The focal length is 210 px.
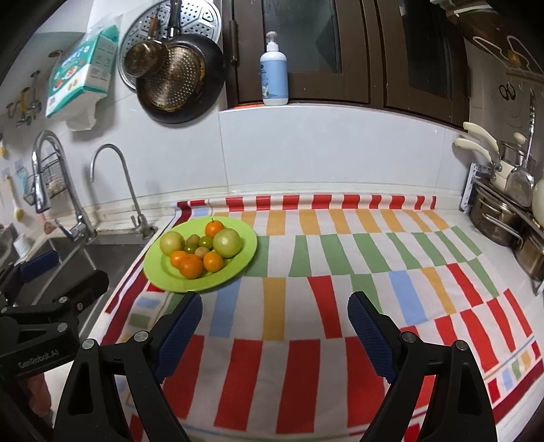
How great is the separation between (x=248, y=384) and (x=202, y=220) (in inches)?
14.03

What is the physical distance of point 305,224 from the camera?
452mm

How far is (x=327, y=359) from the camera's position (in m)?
0.203

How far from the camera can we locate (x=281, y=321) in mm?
254

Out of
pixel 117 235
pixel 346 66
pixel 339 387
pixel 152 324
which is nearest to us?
pixel 339 387

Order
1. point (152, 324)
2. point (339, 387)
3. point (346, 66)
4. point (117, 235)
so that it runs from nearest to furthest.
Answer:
point (339, 387) → point (152, 324) → point (346, 66) → point (117, 235)

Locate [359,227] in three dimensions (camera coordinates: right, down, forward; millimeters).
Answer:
(182, -14, 428)

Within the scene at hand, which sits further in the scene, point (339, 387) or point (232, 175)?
point (232, 175)

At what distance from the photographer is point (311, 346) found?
0.723ft

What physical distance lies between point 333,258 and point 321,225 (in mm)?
112

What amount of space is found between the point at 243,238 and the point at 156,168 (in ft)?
1.065

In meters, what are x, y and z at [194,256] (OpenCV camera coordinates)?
(-0.127, 0.036, 0.315)

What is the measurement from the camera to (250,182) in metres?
0.499

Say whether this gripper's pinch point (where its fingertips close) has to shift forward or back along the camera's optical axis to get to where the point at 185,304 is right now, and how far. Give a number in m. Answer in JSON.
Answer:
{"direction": "back", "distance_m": 0.037}

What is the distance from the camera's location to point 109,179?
1.588 feet

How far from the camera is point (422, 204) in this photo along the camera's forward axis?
47.7 cm

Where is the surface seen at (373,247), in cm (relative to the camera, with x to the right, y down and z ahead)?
(18.9, 2.6, 36.9)

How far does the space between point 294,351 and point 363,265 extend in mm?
188

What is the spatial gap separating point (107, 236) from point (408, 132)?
2.924 feet

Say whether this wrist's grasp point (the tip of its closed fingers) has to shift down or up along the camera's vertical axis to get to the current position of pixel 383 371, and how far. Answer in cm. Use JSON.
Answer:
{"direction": "down", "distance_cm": 1.7}

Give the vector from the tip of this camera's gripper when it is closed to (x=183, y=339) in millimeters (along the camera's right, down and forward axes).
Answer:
(-43, 12, -48)

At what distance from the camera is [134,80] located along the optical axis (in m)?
0.326

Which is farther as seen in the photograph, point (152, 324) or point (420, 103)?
point (420, 103)

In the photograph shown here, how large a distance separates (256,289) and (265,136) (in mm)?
327

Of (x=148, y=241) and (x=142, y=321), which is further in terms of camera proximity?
(x=148, y=241)

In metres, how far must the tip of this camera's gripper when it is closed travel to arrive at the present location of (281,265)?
0.219

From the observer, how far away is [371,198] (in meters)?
0.479
